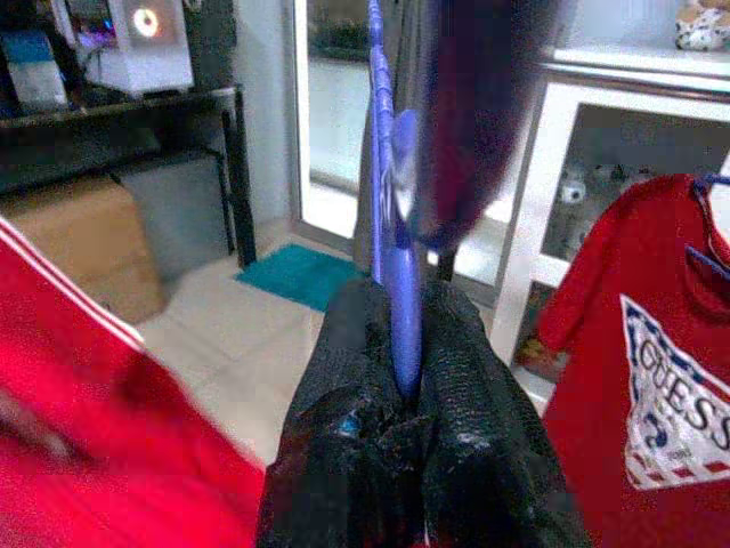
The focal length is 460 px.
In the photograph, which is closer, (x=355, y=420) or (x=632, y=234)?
(x=355, y=420)

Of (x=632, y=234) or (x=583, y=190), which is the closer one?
(x=632, y=234)

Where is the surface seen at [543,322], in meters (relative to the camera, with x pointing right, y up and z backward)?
(0.248, -0.077, -0.644)

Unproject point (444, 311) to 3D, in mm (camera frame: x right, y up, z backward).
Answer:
(14, -8, -80)

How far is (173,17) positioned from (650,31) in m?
1.197

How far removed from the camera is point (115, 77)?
1.216 m

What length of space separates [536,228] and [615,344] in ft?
1.442

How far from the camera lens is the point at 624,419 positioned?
21.27 inches

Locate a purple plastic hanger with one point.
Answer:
[387, 228]

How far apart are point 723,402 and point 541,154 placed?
56.7 centimetres

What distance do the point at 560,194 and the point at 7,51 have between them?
4.375 feet

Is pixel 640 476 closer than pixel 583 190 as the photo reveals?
Yes

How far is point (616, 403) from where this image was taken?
553 mm

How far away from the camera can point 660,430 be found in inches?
19.06

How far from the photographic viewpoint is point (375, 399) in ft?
0.210

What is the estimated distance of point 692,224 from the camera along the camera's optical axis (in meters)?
0.452

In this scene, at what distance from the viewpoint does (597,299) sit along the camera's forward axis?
0.573 metres

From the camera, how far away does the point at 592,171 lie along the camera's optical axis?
98.1cm
